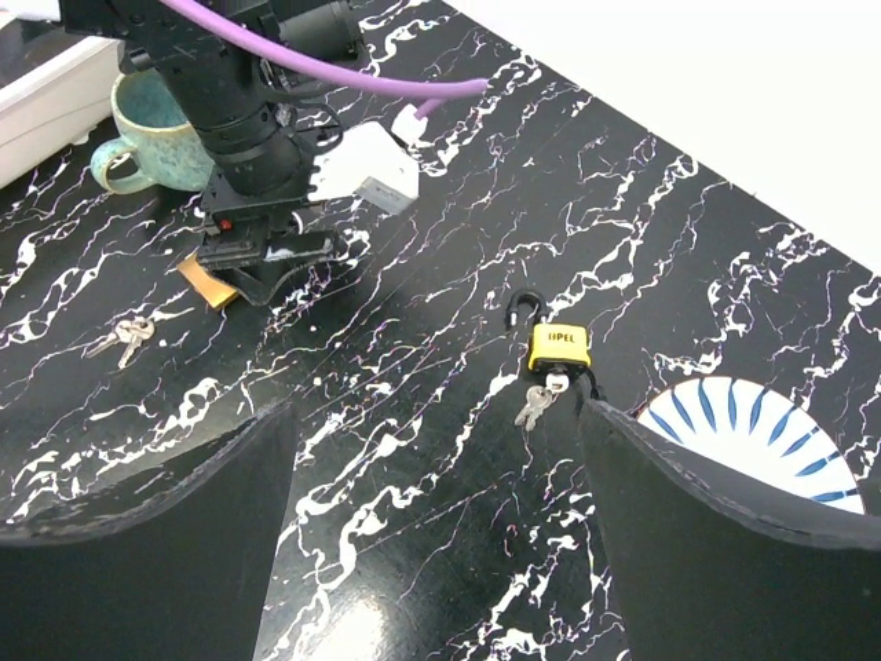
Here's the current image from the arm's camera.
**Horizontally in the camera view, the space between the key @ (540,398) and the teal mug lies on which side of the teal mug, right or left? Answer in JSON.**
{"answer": "right"}

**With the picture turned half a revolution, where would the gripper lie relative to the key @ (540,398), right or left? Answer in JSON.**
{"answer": "right"}

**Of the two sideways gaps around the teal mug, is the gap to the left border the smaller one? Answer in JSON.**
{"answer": "yes"}

